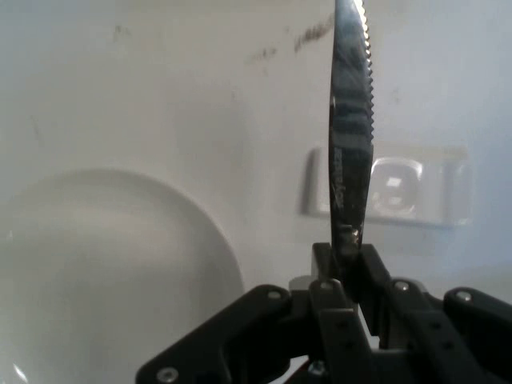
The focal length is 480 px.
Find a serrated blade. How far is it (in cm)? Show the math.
Location: (350, 148)
Opposite edges: (330, 133), (371, 133)
Span in pixels = 371 − 330 = 41 px
Physical span ≈ 1.4 cm
Depth = focal length × physical span / span in pixels = 480 × 1.4 / 41 = 16.4 cm
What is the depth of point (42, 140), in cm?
30.9
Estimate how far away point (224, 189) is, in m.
0.315
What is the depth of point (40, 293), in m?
0.310
